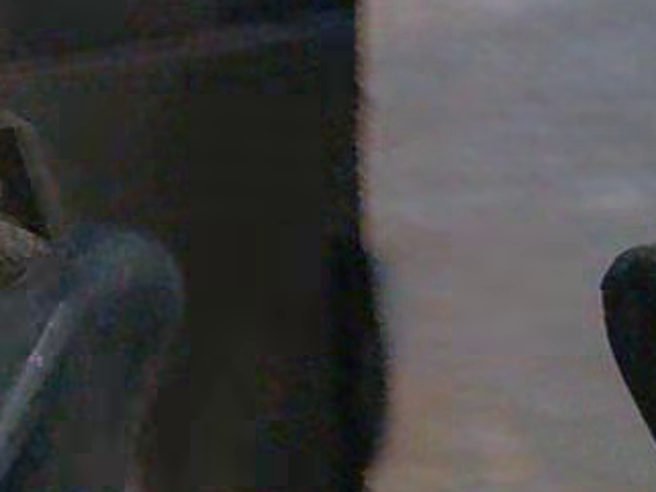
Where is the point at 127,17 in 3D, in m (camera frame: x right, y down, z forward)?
(-0.050, -0.057, 0.204)

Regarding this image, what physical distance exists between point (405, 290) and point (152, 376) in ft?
0.502

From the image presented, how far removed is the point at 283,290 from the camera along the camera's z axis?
249 millimetres

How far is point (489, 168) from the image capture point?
8.89 inches

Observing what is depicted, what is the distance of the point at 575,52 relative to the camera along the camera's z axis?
21.4cm

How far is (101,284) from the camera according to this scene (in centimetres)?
8.0

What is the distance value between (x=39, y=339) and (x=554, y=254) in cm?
19.6

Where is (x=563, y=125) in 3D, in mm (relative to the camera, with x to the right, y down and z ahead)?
(63, -33, 223)

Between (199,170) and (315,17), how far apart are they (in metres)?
0.053

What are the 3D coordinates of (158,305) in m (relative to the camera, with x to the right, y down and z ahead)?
(-0.020, 0.007, 0.096)

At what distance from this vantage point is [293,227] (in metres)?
0.236

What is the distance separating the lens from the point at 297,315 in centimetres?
25.5

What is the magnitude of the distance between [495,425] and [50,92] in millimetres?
173

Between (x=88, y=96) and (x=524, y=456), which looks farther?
(x=524, y=456)

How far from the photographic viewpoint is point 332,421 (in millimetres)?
281

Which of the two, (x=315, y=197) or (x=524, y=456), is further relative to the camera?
(x=524, y=456)

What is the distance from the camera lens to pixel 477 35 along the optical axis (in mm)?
207

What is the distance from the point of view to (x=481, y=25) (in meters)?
0.206

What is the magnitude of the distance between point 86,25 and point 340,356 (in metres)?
0.125

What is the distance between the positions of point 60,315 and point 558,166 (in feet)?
0.594
